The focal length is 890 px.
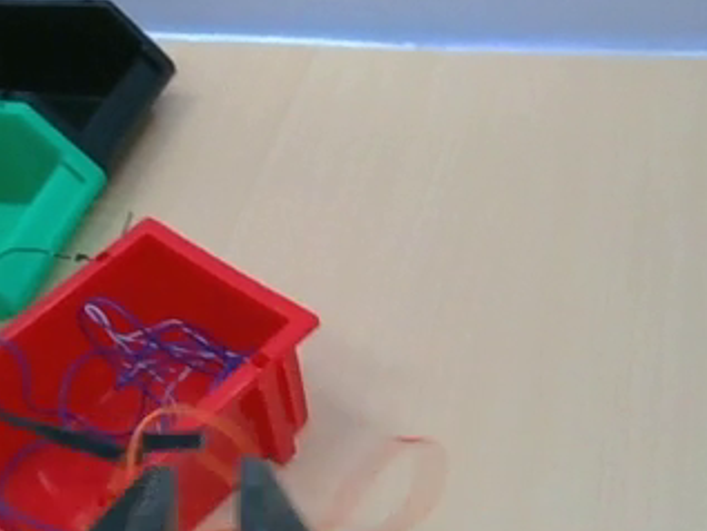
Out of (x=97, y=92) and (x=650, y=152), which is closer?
(x=650, y=152)

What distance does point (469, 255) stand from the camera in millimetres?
520

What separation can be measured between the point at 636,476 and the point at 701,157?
0.230 metres

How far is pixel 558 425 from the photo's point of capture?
43.3 centimetres

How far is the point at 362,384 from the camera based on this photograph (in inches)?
18.11

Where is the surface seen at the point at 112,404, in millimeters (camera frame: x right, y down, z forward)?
(-129, 74, 456)

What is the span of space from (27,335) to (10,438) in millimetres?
58

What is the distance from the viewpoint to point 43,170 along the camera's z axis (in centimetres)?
55.9

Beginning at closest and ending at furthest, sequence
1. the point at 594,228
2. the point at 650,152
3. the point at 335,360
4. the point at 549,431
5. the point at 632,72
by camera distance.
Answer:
the point at 549,431 → the point at 335,360 → the point at 594,228 → the point at 650,152 → the point at 632,72

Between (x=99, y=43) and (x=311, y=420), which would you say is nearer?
(x=311, y=420)

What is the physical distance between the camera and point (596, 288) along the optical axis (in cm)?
49.3

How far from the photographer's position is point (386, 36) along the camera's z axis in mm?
689

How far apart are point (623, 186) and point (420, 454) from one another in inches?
8.68

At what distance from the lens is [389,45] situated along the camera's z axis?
2.231 feet

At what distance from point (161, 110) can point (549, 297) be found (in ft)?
1.060

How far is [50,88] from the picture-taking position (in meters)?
0.671

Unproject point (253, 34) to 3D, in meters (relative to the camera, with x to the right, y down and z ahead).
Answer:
(-0.081, -0.180, 0.714)
